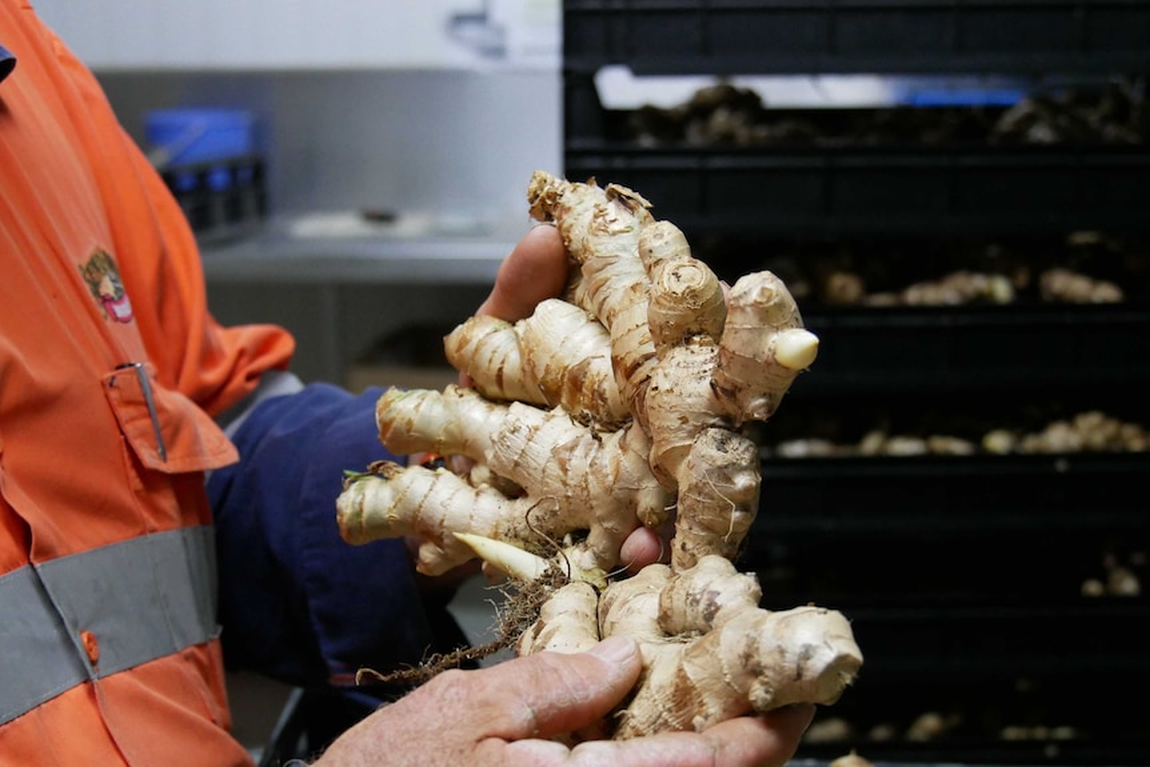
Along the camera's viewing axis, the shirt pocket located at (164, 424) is 79.5 cm out.
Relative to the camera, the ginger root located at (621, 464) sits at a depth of 70.4 cm.
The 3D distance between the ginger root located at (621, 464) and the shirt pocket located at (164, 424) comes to 24.0 cm.
